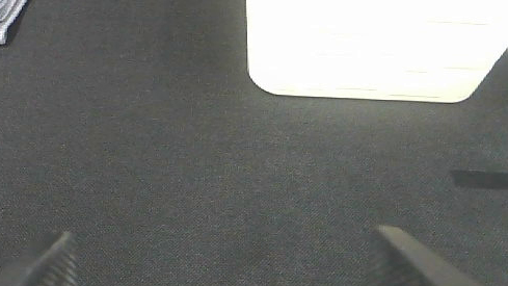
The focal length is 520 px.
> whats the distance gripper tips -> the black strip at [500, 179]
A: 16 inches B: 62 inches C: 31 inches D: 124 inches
A
